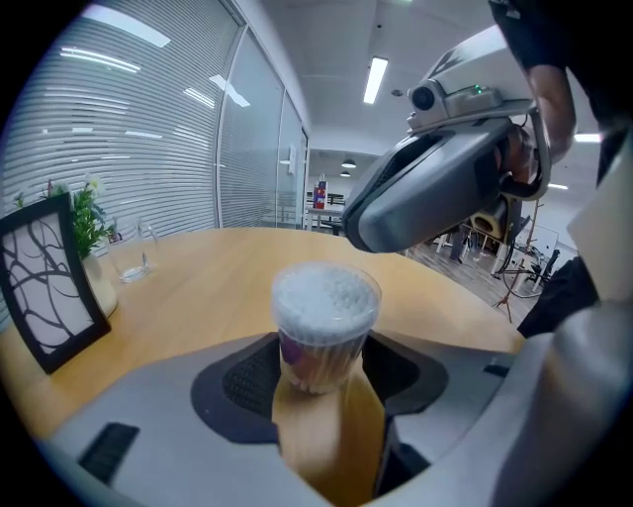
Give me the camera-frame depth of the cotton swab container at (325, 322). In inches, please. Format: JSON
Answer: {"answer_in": 2.4}
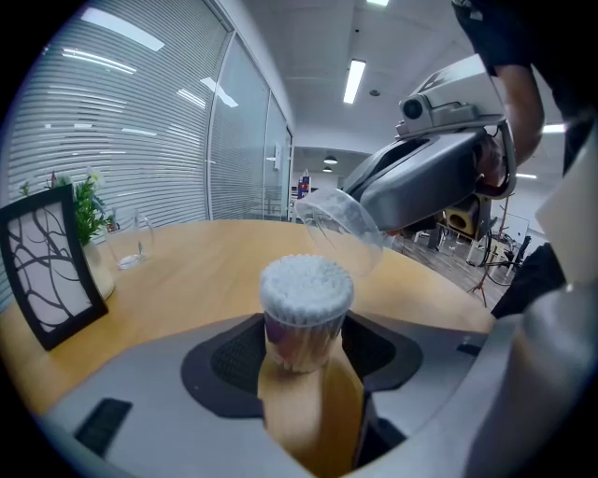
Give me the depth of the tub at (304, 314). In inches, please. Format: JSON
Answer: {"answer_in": 2.3}
